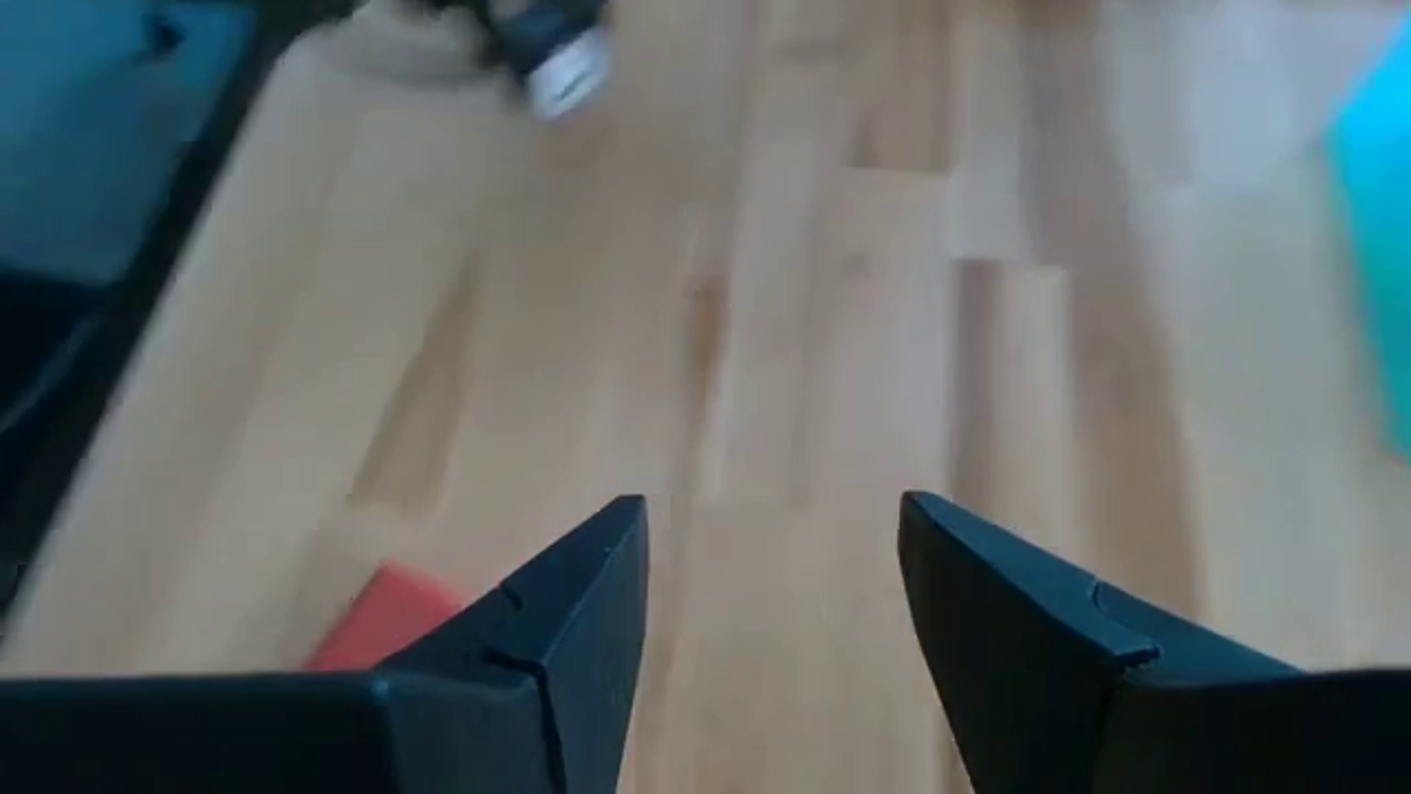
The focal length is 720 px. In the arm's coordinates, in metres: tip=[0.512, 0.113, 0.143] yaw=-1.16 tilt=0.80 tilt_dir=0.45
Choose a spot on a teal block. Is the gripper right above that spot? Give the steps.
Teal block: pixel (1374, 124)
Where the gripper would land: (770, 637)
Error right in the picture ~ 0.251 m
Error up in the picture ~ 0.194 m
Picture right, in the arm's axes = (cos(yaw), sin(yaw)) = (cos(-1.16), sin(-1.16)) = (0.399, -0.917)
Picture up, in the arm's axes = (-sin(yaw), cos(yaw)) = (0.917, 0.399)
Move = error right * picture right + error up * picture up = 0.251 * (0.399, -0.917) + 0.194 * (0.917, 0.399) = (0.278, -0.153) m
Goal = tip + move = (0.512, 0.113) + (0.278, -0.153) = (0.790, -0.040) m
Distance to move = sqrt(0.278**2 + (-0.153)**2) = 0.317 m
Lined up (within 0.02 m)? 0.317 >= 0.02, so no
